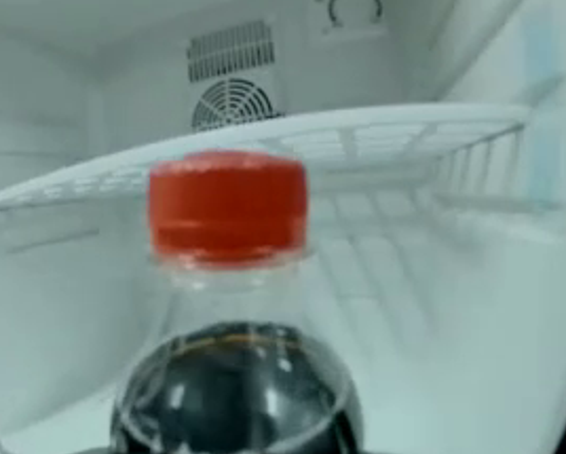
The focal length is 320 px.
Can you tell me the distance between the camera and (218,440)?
2.02 inches

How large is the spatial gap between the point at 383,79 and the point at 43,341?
390mm

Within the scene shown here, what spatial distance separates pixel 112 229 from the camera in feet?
1.149

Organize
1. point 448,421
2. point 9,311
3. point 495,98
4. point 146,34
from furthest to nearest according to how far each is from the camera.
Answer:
point 146,34 > point 9,311 > point 448,421 > point 495,98

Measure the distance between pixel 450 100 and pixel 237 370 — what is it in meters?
0.223

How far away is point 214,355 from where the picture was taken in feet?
0.199

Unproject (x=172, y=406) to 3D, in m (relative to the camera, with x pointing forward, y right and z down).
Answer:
(0.056, -0.022, 0.036)

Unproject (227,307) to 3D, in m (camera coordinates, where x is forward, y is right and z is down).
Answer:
(0.062, -0.011, 0.016)

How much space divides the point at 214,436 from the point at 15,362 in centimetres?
28.2

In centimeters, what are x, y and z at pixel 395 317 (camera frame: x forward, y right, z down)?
(29.2, 10.9, 8.3)

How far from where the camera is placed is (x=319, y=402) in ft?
0.204

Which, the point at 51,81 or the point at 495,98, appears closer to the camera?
the point at 495,98

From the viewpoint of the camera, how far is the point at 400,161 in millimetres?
280

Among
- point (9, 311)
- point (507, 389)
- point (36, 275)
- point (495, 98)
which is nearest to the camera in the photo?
point (507, 389)

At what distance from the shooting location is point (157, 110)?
0.324 metres

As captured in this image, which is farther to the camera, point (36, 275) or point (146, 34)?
point (146, 34)

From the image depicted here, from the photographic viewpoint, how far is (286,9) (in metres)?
0.285

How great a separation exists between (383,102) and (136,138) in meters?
0.250

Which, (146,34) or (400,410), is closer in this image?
(400,410)

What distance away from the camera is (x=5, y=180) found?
0.741ft

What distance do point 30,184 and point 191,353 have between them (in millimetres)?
181

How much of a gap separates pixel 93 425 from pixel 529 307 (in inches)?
12.91

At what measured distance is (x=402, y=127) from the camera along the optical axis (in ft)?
0.424
